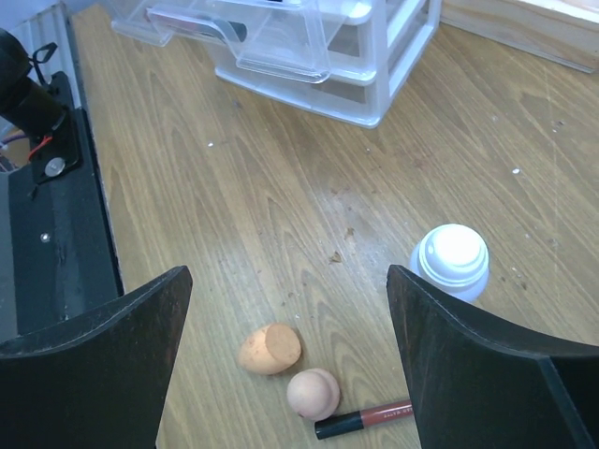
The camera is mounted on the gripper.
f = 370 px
Side of the white bottle with respect to the end effector: left or right? Reply in plain English.
=> In the photo, the white bottle is found to the right of the gripper.
What is the depth gap between the gripper fingertips and the white bottle, along the approach direction only (centimeters)? Reply in plain English.
=> Only counting the approach direction, the white bottle is forward of the fingertip plane by 2.0 cm.
